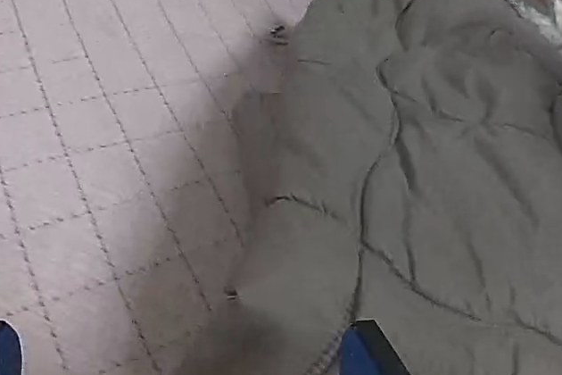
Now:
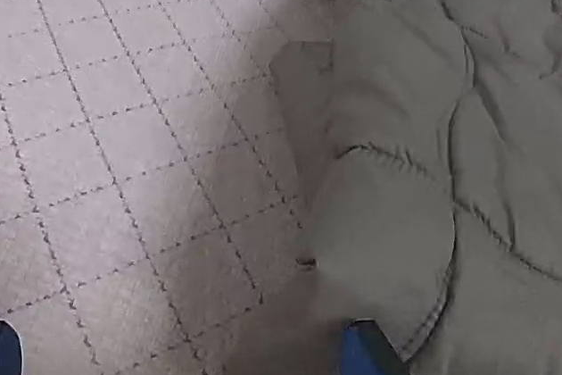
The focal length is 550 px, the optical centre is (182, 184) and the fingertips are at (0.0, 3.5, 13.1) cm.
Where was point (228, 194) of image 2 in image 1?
[189, 226]
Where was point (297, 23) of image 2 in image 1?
[260, 72]
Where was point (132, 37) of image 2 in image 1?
[109, 78]
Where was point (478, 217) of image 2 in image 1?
[381, 259]
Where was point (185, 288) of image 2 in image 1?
[147, 307]
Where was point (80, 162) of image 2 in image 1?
[58, 191]
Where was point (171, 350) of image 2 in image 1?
[133, 361]
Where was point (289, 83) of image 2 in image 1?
[247, 129]
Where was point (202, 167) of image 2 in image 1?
[166, 201]
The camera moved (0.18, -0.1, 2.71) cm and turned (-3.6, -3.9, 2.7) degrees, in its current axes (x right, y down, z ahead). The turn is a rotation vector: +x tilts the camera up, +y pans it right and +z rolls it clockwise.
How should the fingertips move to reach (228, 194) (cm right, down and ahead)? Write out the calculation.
Match in image 1: (189, 226)
Lens distortion: small
Without the rotation = (189, 226) rotated by (3.6, 3.9, -2.7) degrees = (228, 190)
Parallax in y = 190 − 194 = -4 px, too small to triangulate
Depth by eye ≈ 23.3 cm
Right of the camera = (x − centre x) × depth ÷ focal length = (228 − 182) × 23.3 ÷ 550 = 1.9 cm
Down from the camera = (y − centre y) × depth ÷ focal length = (194 − 184) × 23.3 ÷ 550 = 0.4 cm
From the fingertips = (right, down, depth) − fingertips = (1.9, 0.4, 23.3) − (0.0, 3.5, 13.1) = (1.9, -3.1, 10.2) cm
Is that point where the fingertips would close? no
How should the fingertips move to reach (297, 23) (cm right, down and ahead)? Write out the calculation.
Match in image 1: (260, 72)
Lens distortion: small
Without the rotation = (260, 72) rotated by (3.6, 3.9, -2.7) degrees = (294, 29)
Parallax in y = 29 − 23 = 6 px, too small to triangulate
Depth by eye ≈ 32.5 cm
Right of the camera ≈ 7.1 cm
Down from the camera ≈ -9.9 cm
From the fingertips = (right, down, depth) − fingertips = (7.1, -9.9, 32.5) − (0.0, 3.5, 13.1) = (7.1, -13.4, 19.4) cm
Is that point where the fingertips would close? no
